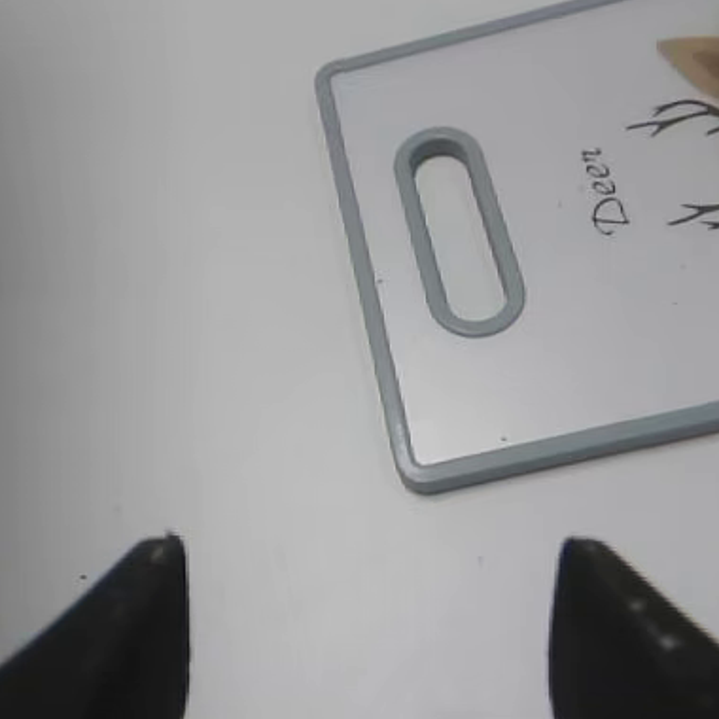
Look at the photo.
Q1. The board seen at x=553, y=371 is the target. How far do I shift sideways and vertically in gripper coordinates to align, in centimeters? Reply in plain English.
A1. Move 7.4 cm to the right and 5.7 cm down.

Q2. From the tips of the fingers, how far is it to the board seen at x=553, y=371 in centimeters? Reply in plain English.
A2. My estimate: 25.1 cm.

